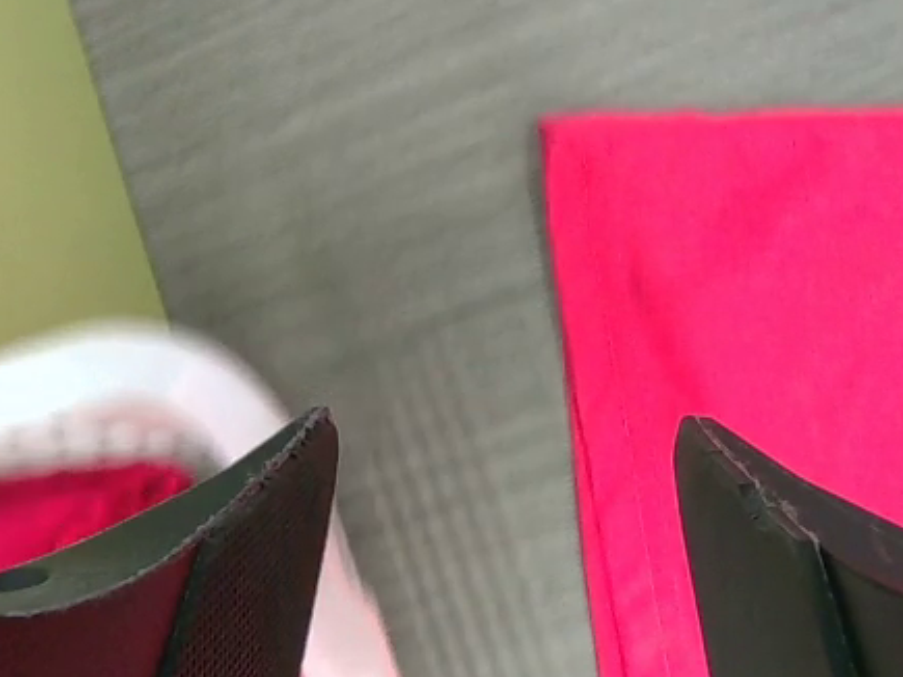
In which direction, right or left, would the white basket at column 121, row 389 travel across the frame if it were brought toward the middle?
right
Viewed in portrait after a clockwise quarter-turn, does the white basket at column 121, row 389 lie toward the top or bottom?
top
